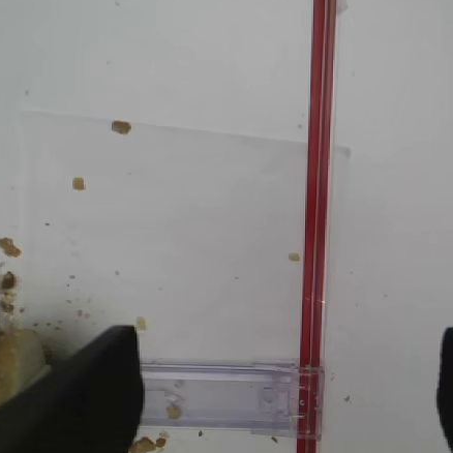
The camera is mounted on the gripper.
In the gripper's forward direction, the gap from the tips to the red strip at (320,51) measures 15.2 cm.
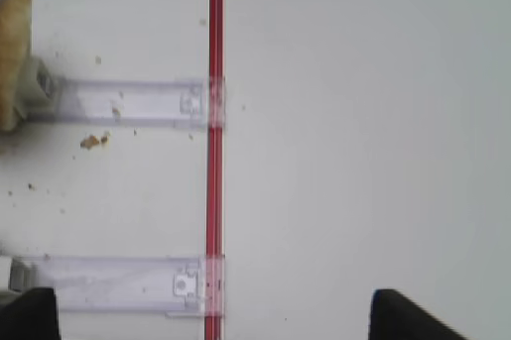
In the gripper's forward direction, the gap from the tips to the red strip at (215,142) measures 23.0 cm.
